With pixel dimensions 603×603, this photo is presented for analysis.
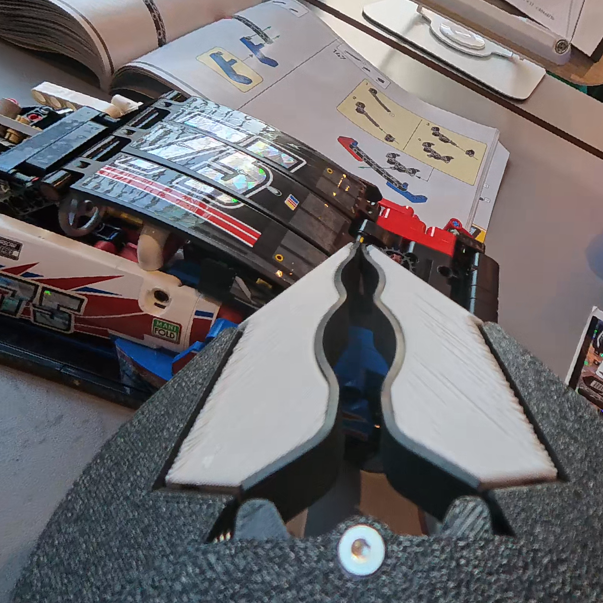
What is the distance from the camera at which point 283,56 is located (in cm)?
31.2

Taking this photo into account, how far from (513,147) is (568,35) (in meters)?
0.111

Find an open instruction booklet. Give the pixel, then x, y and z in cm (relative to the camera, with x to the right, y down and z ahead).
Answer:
[300, 77], at (0.1, -17.2, 31.1)

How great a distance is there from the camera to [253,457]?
7.0 cm

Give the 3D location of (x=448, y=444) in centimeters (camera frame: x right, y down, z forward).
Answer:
(2.5, 2.4, 6.7)

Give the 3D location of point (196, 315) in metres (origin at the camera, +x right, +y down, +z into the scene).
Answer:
(-0.034, 0.005, 0.147)

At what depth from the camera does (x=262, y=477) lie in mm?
67

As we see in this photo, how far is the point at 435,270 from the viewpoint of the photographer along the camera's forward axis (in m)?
0.170

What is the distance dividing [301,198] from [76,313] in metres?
0.089

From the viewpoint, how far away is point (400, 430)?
71mm

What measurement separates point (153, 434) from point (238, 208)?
0.290ft

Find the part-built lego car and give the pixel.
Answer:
[116, 224]

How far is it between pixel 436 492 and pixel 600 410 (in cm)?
19.9

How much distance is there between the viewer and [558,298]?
25.0cm

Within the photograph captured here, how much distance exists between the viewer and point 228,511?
6.3 centimetres

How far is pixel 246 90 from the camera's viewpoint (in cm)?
27.7
